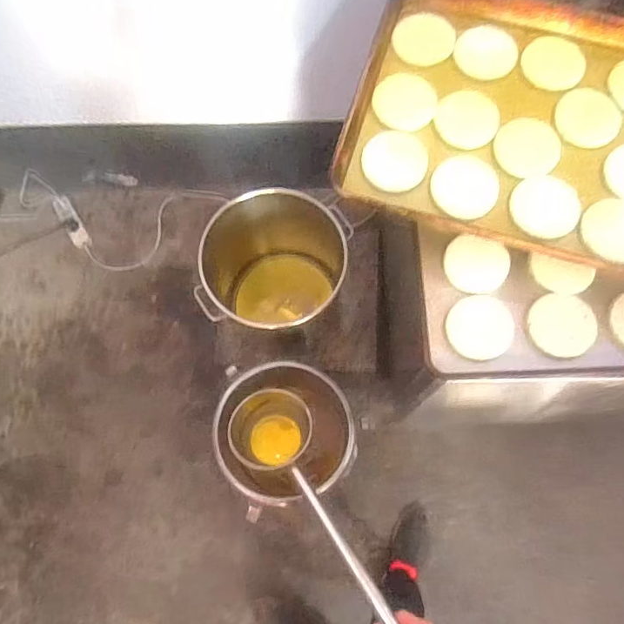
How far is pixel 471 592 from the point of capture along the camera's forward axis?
1.288 metres

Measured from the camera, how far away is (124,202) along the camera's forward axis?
1.719m

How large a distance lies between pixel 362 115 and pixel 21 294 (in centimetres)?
133.9

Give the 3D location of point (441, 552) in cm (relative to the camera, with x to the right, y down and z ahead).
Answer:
(37.5, 69.7, 133.5)

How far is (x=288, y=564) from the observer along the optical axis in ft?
4.292

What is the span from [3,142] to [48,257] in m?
0.351

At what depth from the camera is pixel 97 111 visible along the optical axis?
5.124 ft

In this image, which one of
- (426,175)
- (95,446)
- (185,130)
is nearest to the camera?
(426,175)

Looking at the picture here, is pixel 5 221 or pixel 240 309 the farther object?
pixel 5 221

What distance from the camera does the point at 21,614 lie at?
1298mm

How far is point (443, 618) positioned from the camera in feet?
4.177

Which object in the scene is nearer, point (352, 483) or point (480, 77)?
point (480, 77)

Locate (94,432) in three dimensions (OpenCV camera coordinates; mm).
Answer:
(-660, 374, 1473)

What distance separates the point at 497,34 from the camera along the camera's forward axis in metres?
0.805

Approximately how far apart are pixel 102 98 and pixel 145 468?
1089mm

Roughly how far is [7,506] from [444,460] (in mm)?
1293

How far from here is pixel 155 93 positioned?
1528 mm

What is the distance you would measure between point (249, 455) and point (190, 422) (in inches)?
21.85

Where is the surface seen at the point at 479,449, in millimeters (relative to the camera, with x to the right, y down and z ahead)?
(483, 402, 1364)

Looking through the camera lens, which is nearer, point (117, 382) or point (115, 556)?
point (115, 556)

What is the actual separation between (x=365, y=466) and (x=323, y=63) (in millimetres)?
1050

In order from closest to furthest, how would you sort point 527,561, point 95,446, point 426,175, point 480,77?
point 426,175
point 480,77
point 527,561
point 95,446

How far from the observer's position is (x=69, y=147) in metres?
1.643
